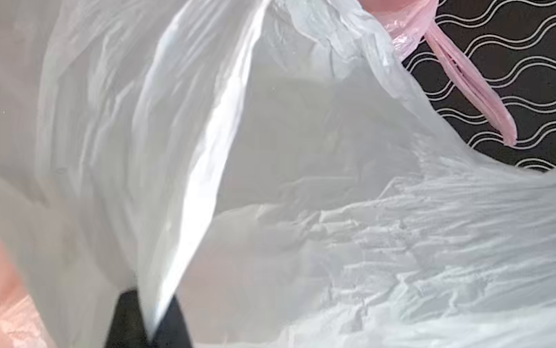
The spot at column 154, row 287 and the spot at column 490, row 107: how much farther off is the second one? -> ~49.6 cm
am i right that the spot at column 138, row 322 is further from camera than the spot at column 535, row 116
Answer yes or no. -> no
Distance of the spot at column 477, row 26 from the lens? -> ~70.5 cm
How far do you reckon the spot at column 154, row 287 is from the spot at column 490, row 107? -> ~56.2 cm
Could you work out the distance between the spot at column 138, row 322 and the spot at column 477, row 26? -> ~72.0 cm
